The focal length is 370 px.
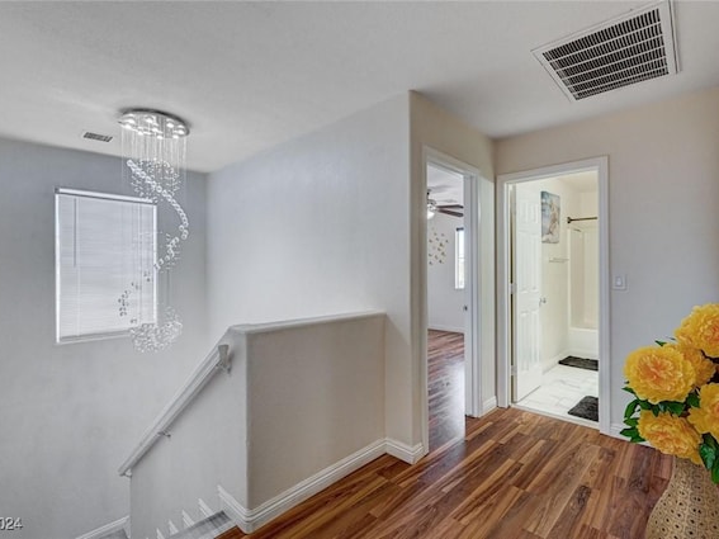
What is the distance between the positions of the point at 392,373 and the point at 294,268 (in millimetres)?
1432

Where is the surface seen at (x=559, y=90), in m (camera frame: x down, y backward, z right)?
(-1.22, -2.53, 1.36)

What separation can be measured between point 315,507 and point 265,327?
42.5 inches

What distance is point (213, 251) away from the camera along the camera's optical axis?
4693 mm

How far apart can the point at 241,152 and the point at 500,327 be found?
3.17m

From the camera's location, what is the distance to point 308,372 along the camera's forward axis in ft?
7.37

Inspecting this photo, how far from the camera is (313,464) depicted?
88.9 inches

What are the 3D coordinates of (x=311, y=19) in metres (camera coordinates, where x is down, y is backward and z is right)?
(-1.23, -1.82, -0.24)

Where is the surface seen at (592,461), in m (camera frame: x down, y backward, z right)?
(1.31, -2.54, 1.59)

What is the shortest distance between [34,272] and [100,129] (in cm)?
155

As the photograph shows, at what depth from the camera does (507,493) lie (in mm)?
2195

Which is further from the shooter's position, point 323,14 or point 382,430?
point 382,430

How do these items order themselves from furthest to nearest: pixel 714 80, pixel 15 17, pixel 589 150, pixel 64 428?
pixel 64 428
pixel 589 150
pixel 714 80
pixel 15 17

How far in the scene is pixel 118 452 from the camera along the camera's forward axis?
400 cm

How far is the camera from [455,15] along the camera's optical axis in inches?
70.8

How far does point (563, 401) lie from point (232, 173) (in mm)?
4318

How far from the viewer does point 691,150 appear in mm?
2599

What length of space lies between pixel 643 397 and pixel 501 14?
5.82 feet

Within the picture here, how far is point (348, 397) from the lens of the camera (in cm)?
247

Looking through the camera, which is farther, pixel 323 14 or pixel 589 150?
pixel 589 150

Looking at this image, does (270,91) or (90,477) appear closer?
(270,91)

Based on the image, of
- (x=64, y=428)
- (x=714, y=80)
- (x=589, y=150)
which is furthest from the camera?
(x=64, y=428)

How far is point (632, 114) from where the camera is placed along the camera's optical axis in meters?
2.83
